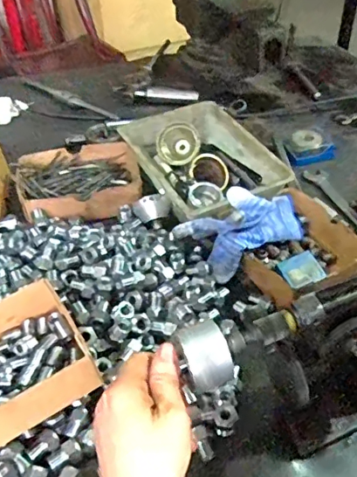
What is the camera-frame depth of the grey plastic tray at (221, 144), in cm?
74.8
